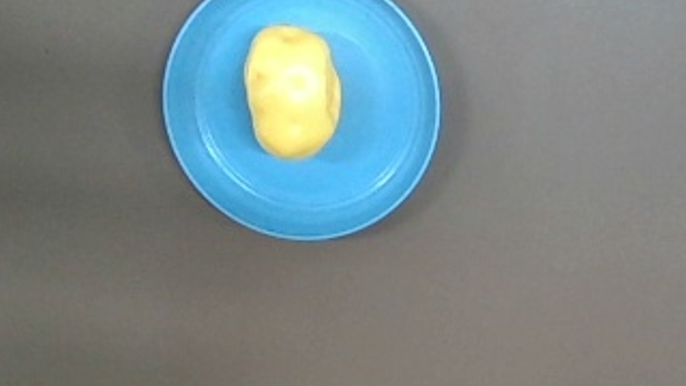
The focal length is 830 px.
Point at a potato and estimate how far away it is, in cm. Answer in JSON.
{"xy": [290, 91], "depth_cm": 55.2}
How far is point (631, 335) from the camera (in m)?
0.656
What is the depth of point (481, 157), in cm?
62.1
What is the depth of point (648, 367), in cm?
66.3
